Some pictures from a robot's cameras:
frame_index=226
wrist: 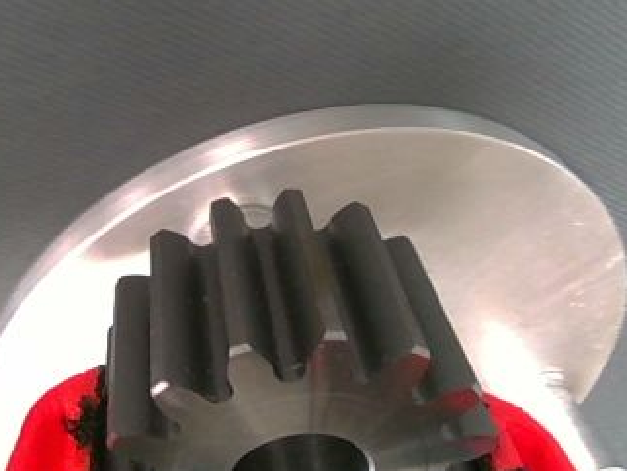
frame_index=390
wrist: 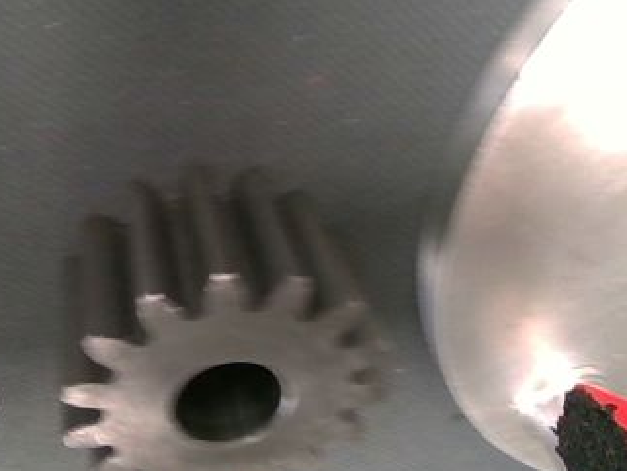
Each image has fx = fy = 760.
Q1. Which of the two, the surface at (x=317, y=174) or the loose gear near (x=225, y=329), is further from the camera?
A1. the surface at (x=317, y=174)

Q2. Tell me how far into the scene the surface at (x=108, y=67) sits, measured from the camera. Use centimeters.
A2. 9.1 cm

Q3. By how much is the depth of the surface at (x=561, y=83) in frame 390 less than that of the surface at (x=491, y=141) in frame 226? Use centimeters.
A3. 2.8 cm

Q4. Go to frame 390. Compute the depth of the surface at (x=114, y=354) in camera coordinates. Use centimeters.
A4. 8.7 cm

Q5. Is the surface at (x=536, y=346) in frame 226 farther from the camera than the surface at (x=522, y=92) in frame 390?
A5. yes

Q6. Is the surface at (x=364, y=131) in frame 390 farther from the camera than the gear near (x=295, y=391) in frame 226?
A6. yes

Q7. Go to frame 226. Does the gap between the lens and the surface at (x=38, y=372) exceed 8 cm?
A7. yes

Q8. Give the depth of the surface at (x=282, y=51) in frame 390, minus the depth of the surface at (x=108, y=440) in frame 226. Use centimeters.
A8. 2.1 cm

